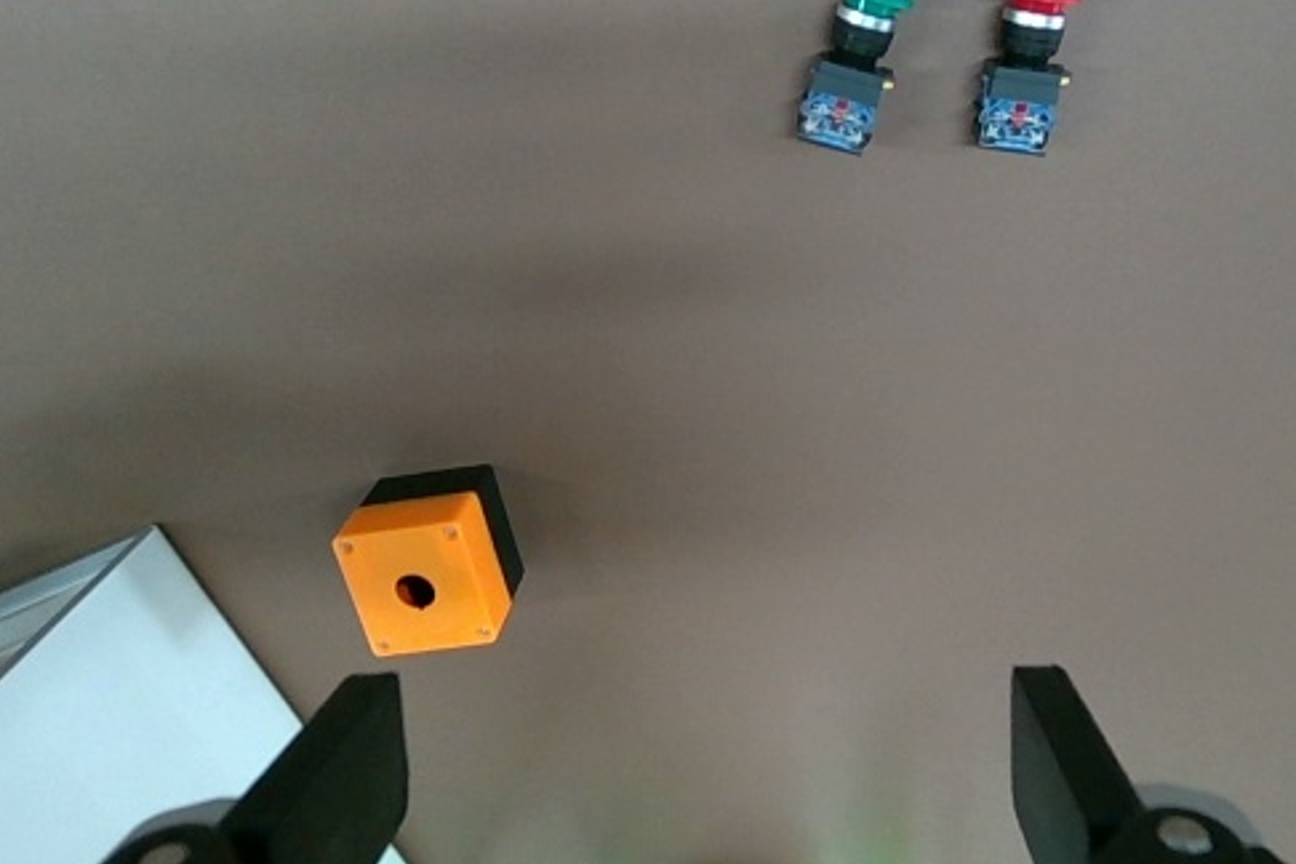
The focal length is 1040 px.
(1) Which side edge of the image is the orange box seen at column 430, row 561 close to, right or left?
Solution: Left
(2) Pushing it toward the image centre, which direction does the orange box seen at column 430, row 561 go: right or left?
Solution: Right
